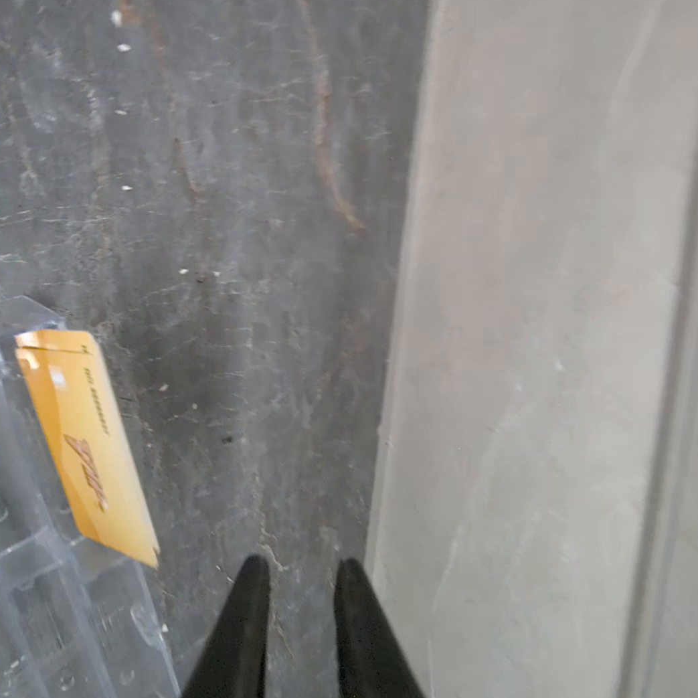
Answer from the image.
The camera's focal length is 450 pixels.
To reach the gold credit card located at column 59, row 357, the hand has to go left.
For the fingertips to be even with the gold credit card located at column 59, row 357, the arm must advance 7.5 centimeters.
